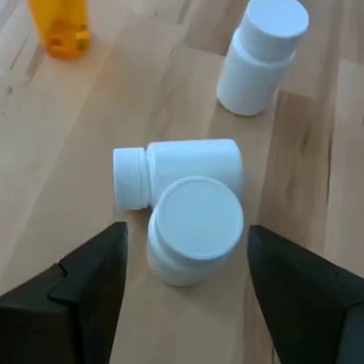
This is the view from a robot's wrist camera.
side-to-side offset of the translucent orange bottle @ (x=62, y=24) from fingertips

3.2 in to the left.

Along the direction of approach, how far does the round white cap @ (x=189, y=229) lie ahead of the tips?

0.7 in.

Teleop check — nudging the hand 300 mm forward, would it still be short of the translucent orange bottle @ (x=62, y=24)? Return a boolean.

False

